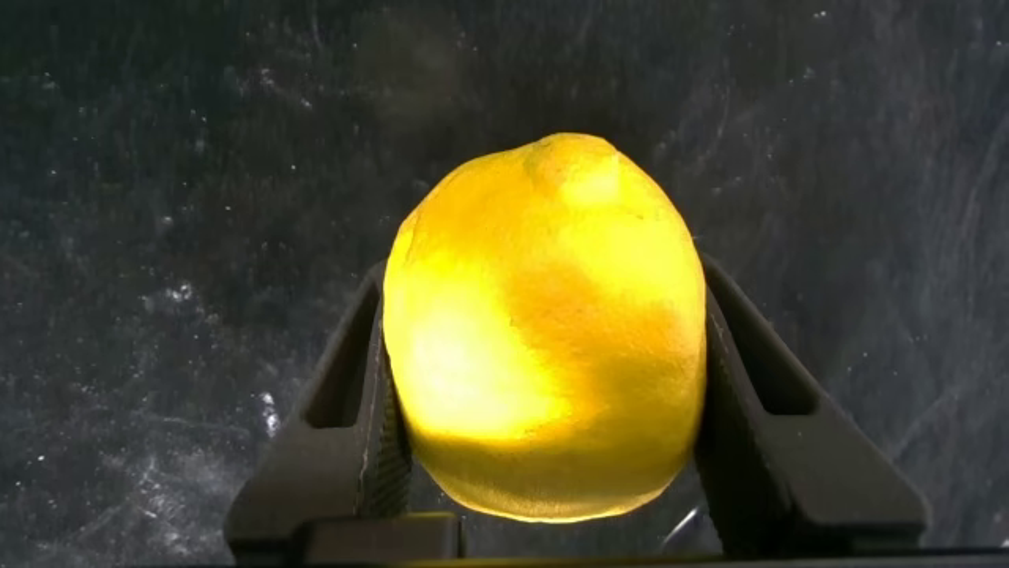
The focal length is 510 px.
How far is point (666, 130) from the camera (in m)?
0.153
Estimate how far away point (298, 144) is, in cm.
11.6
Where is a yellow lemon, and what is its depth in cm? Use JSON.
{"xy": [544, 284], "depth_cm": 7.4}
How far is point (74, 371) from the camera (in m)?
0.107
